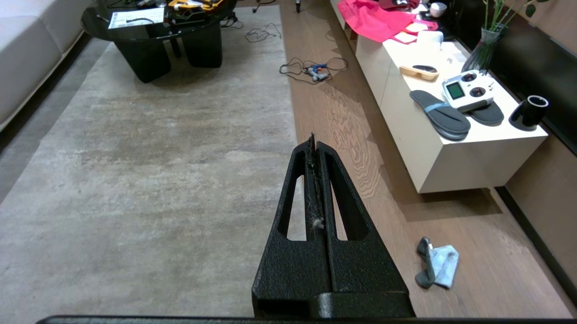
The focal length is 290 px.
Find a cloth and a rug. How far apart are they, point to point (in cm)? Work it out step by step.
Cloth: pixel (439, 257), depth ≈ 107.4 cm
Rug: pixel (139, 206), depth ≈ 132.4 cm
Difference across the image ≈ 125.4 cm
Depth difference = 132.4 − 107.4 = 25.0 cm
Distance = √(difference across the image² + depth difference²) = √(125.4² + 25.0²) = 127.9 cm
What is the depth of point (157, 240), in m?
1.211
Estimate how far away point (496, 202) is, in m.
1.291
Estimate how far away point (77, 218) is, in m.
1.287
